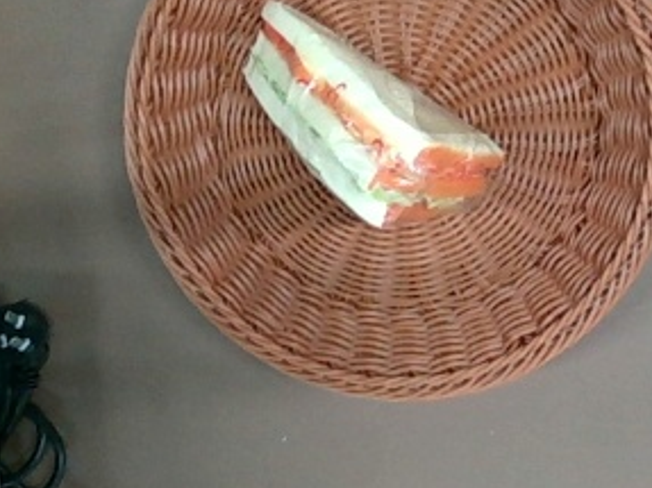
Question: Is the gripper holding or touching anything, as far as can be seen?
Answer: No, nothing can be seen being held or touched by a gripper.

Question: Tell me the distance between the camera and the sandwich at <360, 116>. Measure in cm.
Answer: 41.8

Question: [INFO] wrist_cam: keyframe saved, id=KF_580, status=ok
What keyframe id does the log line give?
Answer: The log line gives the keyframe id KF_580.

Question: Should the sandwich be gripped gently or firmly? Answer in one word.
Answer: Gently

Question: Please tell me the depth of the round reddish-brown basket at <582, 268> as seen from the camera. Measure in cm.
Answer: 47.5

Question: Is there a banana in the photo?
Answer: No, there is no banana in view.

